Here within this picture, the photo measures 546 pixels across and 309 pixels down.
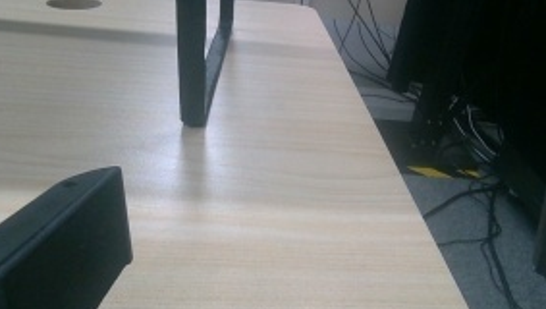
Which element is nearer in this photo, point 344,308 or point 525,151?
point 344,308

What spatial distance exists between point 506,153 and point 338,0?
74.5 cm

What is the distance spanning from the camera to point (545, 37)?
106.2 centimetres

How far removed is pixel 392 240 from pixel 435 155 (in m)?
1.240

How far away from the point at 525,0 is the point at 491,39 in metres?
0.149

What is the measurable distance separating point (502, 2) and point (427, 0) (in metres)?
0.212

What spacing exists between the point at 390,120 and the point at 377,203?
1.420 meters

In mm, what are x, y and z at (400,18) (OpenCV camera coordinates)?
(461, -492, 1493)

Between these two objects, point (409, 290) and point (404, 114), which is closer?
point (409, 290)

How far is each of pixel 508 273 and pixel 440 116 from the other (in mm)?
491

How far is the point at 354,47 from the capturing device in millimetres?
1545

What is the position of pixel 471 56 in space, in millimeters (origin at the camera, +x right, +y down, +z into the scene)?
(611, -300, 1260)

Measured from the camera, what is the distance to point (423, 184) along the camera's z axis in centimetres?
122.6

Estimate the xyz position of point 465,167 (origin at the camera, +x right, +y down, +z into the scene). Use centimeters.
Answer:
(61.4, 4.0, 130.8)

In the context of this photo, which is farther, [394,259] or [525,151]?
[525,151]

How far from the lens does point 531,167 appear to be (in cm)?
112.6

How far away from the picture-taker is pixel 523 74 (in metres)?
1.126

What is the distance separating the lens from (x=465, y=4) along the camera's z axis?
1.083m

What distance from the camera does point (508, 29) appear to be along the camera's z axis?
115.2 cm

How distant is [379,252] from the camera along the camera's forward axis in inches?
5.82

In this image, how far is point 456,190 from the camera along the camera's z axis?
3.980 ft
